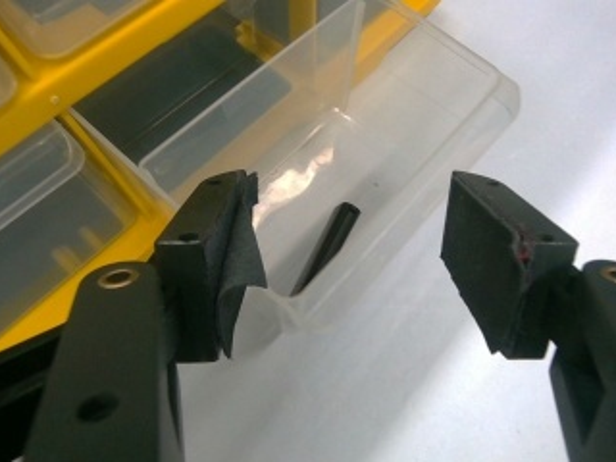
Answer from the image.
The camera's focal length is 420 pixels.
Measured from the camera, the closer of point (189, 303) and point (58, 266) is point (189, 303).
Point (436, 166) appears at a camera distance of 135 millimeters.
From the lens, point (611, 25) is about 302 millimeters away.
